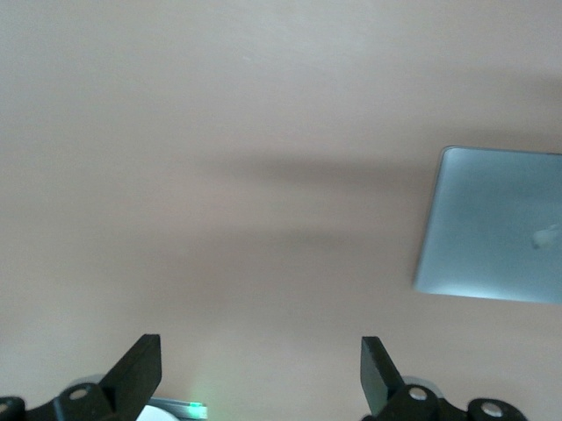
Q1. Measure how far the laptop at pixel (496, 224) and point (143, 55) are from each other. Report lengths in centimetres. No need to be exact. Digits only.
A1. 49

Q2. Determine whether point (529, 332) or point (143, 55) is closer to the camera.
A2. point (143, 55)

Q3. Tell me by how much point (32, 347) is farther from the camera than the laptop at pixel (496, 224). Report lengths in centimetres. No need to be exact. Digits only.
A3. 14

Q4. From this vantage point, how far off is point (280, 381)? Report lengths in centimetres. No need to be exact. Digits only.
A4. 57

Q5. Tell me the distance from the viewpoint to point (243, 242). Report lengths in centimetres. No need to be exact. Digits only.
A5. 48

